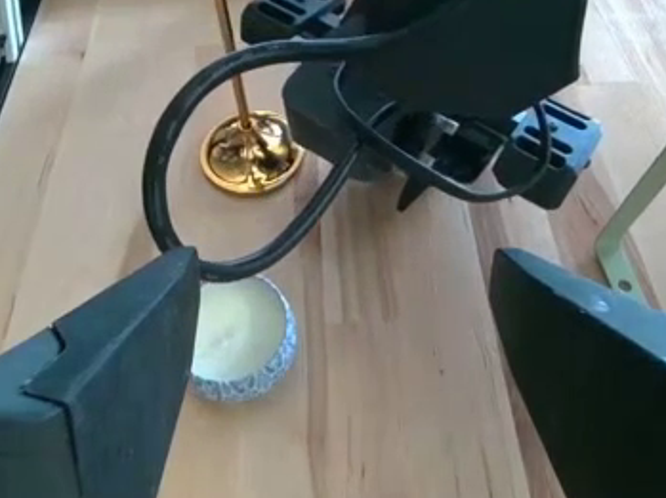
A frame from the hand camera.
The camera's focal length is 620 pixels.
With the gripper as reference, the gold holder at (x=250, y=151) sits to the left.
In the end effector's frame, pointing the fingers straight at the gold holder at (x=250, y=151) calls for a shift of 0.042 m to the left and 0.072 m down.
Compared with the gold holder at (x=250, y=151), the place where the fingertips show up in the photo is lower.
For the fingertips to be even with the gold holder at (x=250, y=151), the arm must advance 0.270 m.
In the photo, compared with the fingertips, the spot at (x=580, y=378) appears lower.
